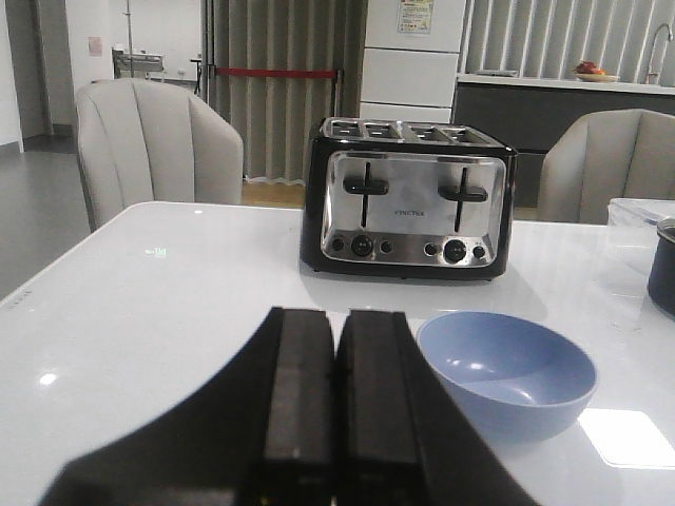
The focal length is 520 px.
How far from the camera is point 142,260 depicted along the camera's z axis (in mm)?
670

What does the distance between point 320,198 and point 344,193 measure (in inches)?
1.18

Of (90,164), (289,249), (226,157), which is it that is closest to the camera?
(289,249)

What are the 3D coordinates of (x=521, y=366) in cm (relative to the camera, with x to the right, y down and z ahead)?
(15.9, 11.9, 45.1)

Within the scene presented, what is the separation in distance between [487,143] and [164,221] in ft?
1.658

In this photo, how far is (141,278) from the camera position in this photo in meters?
0.622

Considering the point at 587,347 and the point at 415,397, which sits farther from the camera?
the point at 587,347

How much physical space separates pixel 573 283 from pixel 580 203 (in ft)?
3.630

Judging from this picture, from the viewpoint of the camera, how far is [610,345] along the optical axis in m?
0.538

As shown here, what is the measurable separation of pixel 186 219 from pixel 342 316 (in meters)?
0.394

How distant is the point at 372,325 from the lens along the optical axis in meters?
0.108

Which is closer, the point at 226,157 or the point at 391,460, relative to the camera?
the point at 391,460

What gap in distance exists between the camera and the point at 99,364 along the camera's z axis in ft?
1.484

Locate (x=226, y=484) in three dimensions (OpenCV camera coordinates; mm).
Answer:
(-13, 31, 63)

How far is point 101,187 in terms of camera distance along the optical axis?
4.533 ft

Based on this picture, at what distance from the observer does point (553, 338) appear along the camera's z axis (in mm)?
437

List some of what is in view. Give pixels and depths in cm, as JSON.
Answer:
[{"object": "blue bowl", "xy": [507, 372], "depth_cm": 45.4}]

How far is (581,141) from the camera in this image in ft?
5.392
